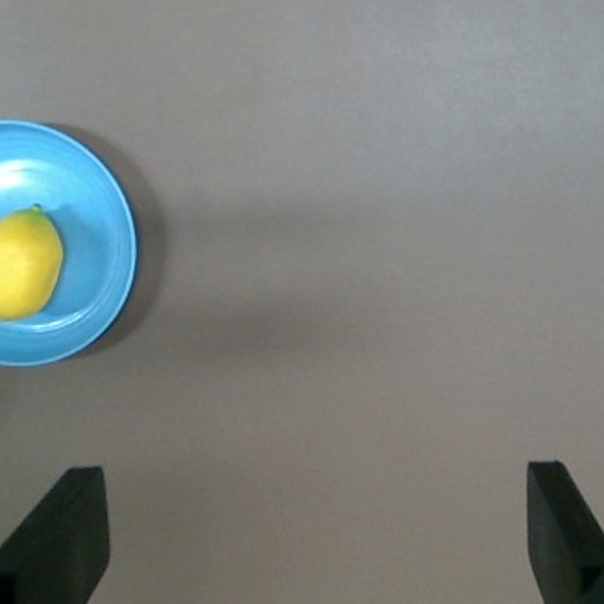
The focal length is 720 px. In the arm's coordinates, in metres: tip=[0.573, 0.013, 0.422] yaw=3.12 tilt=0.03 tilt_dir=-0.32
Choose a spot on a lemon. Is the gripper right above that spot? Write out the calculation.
Lemon: at (15, 266)
Where the gripper would land: (365, 232)
Offset right in the image ≈ -0.258 m
Offset up in the image ≈ -0.017 m
Image right, in the arm's axes = (cos(yaw), sin(yaw)) = (cos(3.12), sin(3.12)) = (-1.000, 0.022)
Image up, in the arm's axes = (-sin(yaw), cos(yaw)) = (-0.022, -1.000)
Move = offset right × image right + offset up × image up = -0.258 × (-1.000, 0.022) + (-0.017) × (-0.022, -1.000) = (0.258, 0.011) m
New position = tip + move = (0.573, 0.013) + (0.258, 0.011) = (0.831, 0.024) m
Length of the move = √(0.258² + 0.011²) = 0.258 m
Lined up (within 0.02 m)? 0.258 ≥ 0.02, so no
